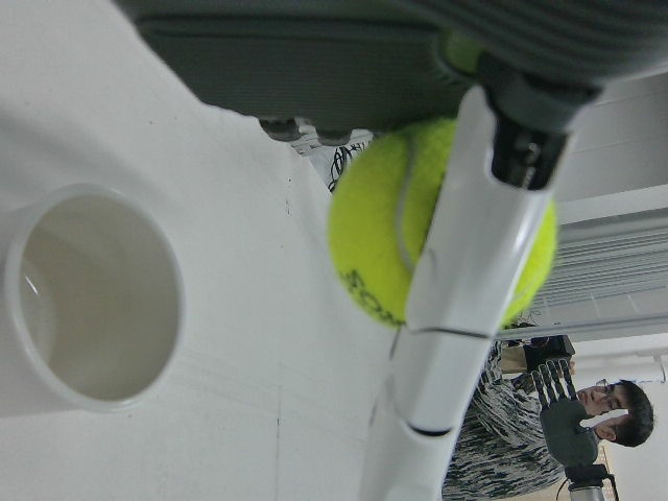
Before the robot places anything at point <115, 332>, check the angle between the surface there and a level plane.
Roughly 86 deg
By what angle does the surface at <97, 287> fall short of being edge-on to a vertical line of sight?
Roughly 4 deg
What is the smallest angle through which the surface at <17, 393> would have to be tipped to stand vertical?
Roughly 3 deg
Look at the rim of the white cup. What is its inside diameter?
Roughly 8.9 centimetres
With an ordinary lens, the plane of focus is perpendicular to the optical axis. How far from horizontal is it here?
Roughly 73 deg
